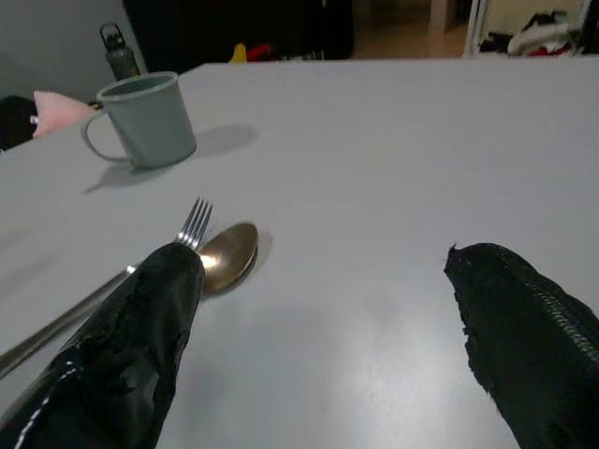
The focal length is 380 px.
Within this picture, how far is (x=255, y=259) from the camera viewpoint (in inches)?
9.66

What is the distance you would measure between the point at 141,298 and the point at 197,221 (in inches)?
7.83

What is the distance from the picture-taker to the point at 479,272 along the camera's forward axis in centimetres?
8.5

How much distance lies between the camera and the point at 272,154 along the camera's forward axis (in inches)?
14.59

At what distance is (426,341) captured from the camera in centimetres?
18.0

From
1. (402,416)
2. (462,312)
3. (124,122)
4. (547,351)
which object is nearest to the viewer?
(547,351)

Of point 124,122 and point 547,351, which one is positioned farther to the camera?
point 124,122

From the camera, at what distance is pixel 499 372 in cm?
8.0

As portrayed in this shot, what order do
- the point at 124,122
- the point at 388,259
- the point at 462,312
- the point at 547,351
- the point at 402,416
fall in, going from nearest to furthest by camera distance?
the point at 547,351 → the point at 462,312 → the point at 402,416 → the point at 388,259 → the point at 124,122

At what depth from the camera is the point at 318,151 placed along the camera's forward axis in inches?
14.27

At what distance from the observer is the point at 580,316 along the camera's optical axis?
65 millimetres

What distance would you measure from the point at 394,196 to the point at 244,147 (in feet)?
0.59

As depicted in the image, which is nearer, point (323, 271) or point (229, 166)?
point (323, 271)

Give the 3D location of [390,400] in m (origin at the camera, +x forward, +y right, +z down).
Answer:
(0.161, 0.038, 0.075)

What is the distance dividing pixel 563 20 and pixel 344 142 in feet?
4.99

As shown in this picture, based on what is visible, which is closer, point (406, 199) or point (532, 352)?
point (532, 352)

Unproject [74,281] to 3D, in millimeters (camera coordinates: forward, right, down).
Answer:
(259, -154, 40)

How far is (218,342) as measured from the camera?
0.648 ft

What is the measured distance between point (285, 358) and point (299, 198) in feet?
0.47

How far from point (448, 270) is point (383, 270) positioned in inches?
4.61

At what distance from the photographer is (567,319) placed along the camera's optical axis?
0.07 meters

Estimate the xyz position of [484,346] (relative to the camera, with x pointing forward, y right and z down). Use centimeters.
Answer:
(8.5, 4.1, 2.8)

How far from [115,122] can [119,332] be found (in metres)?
0.35
